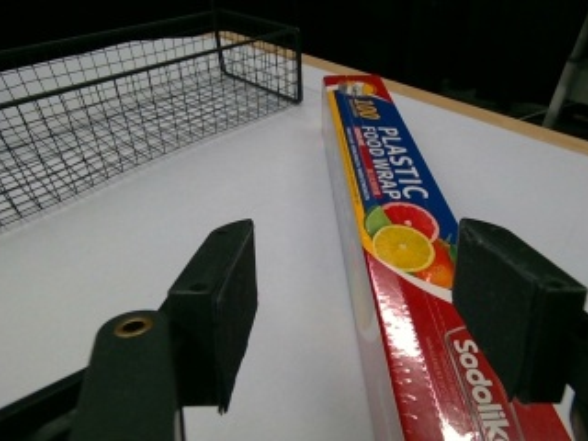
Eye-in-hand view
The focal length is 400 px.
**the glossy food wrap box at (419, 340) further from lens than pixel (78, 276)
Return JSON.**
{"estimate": false}

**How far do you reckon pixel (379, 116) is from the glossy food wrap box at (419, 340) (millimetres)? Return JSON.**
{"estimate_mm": 193}

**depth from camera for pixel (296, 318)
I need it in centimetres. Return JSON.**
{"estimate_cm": 22.6}

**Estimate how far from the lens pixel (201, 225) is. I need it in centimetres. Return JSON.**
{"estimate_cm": 29.1}

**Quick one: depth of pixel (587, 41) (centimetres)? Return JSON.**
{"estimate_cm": 129.4}

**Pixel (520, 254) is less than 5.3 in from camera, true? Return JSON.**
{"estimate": true}

